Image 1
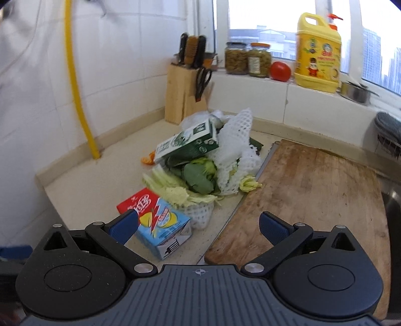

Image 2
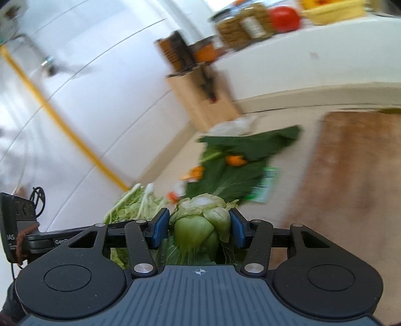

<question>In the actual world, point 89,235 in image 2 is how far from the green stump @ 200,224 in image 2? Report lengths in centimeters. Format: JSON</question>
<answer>{"answer_cm": 6.4}</answer>
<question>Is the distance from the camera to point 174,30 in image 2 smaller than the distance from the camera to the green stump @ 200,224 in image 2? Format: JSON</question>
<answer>{"answer": false}</answer>
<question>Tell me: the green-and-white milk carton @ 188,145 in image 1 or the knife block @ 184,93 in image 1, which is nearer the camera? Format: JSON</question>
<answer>{"answer": "green-and-white milk carton"}</answer>
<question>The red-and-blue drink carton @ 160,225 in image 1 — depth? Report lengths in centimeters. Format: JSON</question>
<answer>{"answer_cm": 24.7}</answer>
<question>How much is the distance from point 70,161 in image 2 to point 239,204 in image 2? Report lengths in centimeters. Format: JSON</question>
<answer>{"answer_cm": 47.2}</answer>
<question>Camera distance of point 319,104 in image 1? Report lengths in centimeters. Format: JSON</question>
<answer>{"answer_cm": 44.2}</answer>
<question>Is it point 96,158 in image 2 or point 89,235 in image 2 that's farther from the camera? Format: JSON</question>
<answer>{"answer": "point 96,158 in image 2"}</answer>
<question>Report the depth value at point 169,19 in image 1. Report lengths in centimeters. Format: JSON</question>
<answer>{"answer_cm": 55.4}</answer>
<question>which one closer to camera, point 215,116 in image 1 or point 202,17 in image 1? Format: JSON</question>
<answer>{"answer": "point 215,116 in image 1"}</answer>
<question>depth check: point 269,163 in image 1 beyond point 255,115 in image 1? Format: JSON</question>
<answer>{"answer": false}</answer>
